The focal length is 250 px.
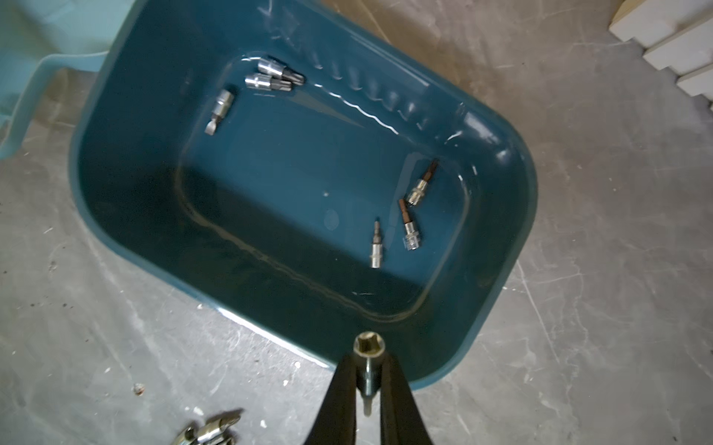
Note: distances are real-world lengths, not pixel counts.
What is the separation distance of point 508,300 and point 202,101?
0.955 feet

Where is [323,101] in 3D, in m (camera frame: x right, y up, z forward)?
(-0.032, 0.090, 0.198)

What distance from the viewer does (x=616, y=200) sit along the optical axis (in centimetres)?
21.3

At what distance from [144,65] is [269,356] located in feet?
0.690

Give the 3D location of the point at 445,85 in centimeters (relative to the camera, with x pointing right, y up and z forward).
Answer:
(4.5, 7.1, 13.8)

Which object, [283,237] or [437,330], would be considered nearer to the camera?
[437,330]

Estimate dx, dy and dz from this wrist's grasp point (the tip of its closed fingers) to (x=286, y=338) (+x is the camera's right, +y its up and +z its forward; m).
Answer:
(-0.046, -0.012, 0.051)

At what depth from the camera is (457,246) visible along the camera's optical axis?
197 millimetres

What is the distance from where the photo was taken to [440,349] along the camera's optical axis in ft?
0.486

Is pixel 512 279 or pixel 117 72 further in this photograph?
pixel 512 279

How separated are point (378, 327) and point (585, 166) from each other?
0.701 feet

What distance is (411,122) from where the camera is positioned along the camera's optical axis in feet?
0.597

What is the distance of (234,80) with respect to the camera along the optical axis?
0.641 ft

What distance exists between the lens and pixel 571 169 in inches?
8.32

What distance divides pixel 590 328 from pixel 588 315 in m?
0.011

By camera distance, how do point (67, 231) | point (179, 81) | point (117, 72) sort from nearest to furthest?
point (117, 72)
point (179, 81)
point (67, 231)

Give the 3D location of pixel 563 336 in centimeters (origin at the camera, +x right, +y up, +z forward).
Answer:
(17.2, -9.2, 21.7)

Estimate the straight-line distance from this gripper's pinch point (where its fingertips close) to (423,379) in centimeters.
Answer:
6.7

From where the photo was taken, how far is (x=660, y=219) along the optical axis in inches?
8.47

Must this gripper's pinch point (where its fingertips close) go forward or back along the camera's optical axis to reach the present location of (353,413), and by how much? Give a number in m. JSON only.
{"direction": "back", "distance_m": 0.025}

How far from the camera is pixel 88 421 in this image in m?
0.208

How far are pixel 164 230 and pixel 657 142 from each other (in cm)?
39.6

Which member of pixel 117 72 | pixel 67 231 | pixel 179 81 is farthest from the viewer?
pixel 67 231

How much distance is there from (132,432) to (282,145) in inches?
10.07

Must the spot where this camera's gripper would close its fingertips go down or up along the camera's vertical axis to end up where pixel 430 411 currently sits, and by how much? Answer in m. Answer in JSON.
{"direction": "down", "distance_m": 0.101}

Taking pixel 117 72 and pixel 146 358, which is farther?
pixel 146 358

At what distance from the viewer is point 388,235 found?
0.670 ft
